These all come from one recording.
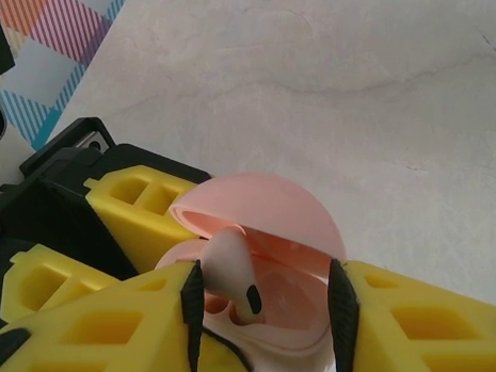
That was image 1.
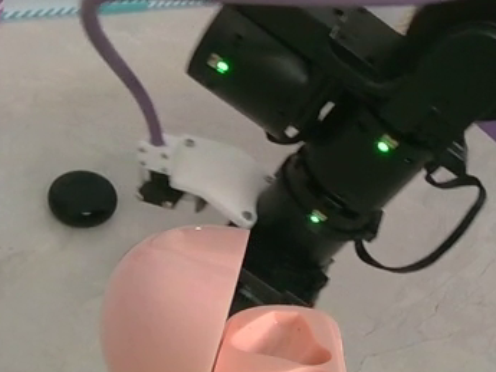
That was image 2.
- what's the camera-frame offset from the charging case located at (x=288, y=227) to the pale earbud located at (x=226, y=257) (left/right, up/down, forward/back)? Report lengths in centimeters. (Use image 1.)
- left: 1.4 centimeters / down: 0.6 centimeters / back: 0.3 centimeters
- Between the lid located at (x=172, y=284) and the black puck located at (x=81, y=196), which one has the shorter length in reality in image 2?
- the lid
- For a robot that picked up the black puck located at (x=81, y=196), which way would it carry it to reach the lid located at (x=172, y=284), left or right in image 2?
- right
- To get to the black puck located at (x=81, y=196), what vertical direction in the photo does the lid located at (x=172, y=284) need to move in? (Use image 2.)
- up
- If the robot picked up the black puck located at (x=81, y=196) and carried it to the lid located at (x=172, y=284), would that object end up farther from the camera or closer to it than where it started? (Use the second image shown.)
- closer
